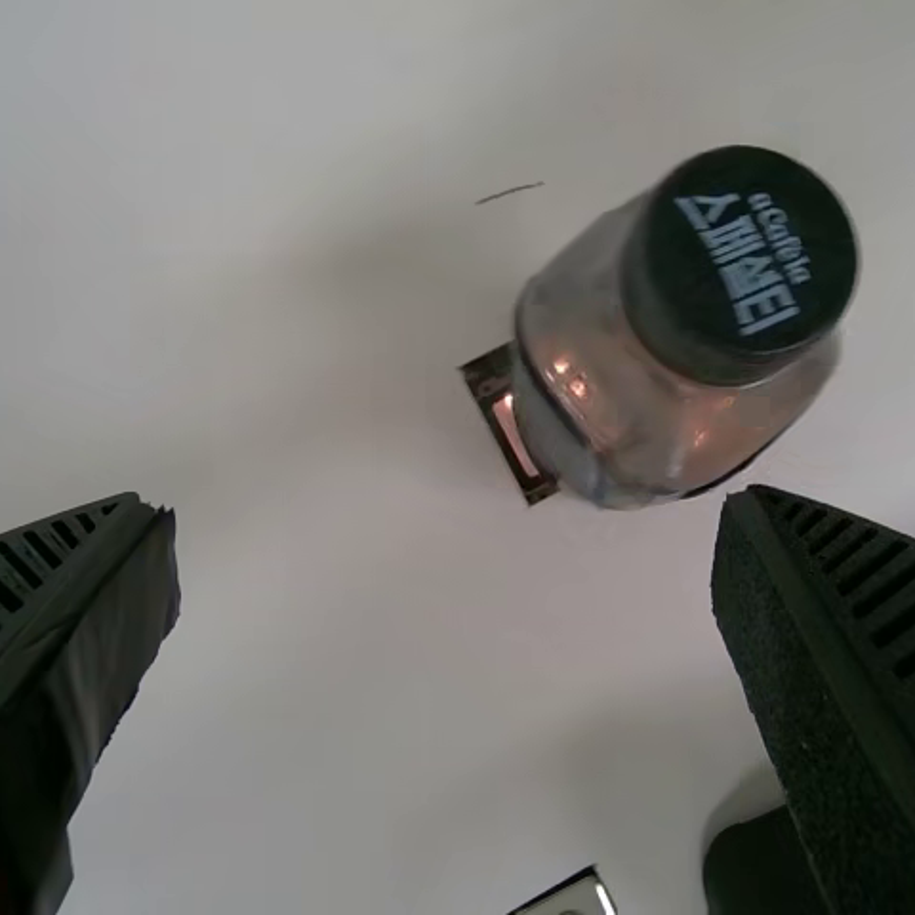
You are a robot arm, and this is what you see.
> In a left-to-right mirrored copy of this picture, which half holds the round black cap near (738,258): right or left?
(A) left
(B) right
A
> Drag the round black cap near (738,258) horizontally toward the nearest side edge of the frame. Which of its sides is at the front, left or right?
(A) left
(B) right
B
